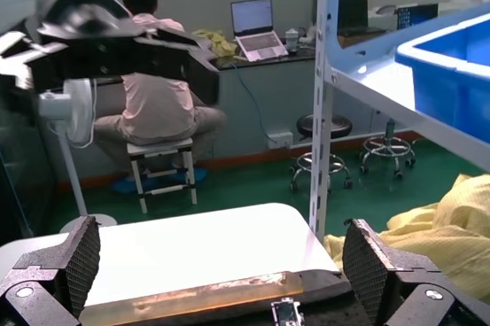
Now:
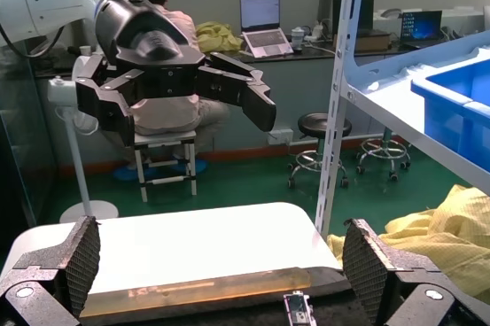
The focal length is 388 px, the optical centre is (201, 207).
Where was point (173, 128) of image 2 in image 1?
[169, 137]
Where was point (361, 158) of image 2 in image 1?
[364, 157]
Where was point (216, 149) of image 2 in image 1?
[216, 156]
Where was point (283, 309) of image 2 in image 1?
[272, 319]
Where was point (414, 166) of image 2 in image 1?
[419, 163]
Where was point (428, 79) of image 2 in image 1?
[415, 47]
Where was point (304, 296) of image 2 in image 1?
[294, 303]
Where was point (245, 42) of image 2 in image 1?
[238, 46]
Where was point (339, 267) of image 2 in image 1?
[336, 268]
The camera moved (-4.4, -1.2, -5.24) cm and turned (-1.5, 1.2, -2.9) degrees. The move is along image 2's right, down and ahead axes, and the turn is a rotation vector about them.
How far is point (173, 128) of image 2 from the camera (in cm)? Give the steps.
In image 1: (169, 137)
Lens distortion: small
Corrected for the turn = (169, 137) rotated by (1.5, -1.2, 2.9) degrees = (164, 125)
Shift in x = 164 - 173 = -9 px, too small to triangulate
Depth ≈ 219.1 cm
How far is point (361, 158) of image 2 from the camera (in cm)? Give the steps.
In image 1: (364, 157)
Lens distortion: small
Corrected for the turn = (364, 157) rotated by (1.5, -1.2, 2.9) degrees = (358, 155)
Shift in x = 358 - 361 = -3 px, too small to triangulate
Depth ≈ 272.7 cm
